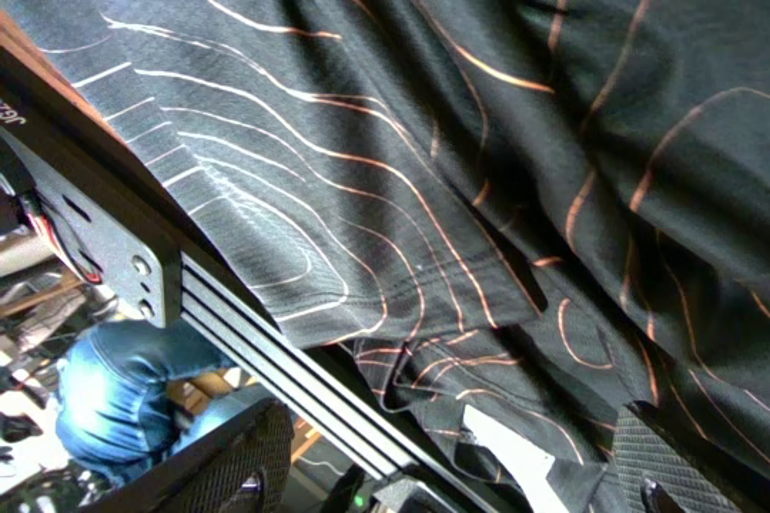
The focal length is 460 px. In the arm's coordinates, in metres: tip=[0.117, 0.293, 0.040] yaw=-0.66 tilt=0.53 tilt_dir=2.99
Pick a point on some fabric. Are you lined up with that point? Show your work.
Fabric: pixel (562, 194)
Spot straight below the gripper: (503, 333)
Gap right in the picture ~ 0.009 m
Gap up in the picture ~ 0.041 m
Picture right, in the arm's axes = (cos(yaw), sin(yaw)) = (cos(-0.66), sin(-0.66)) = (0.790, -0.613)
Picture up, in the arm's axes = (-sin(yaw), cos(yaw)) = (0.613, 0.790)
Move = gap right * picture right + gap up * picture up = 0.009 * (0.790, -0.613) + 0.041 * (0.613, 0.790) = (0.032, 0.027) m
Goal = tip + move = (0.117, 0.293) + (0.032, 0.027) = (0.149, 0.320) m
Length of the move = sqrt(0.032**2 + 0.027**2) = 0.042 m
Lined up (within 0.02 m)? 0.042 >= 0.02, so no
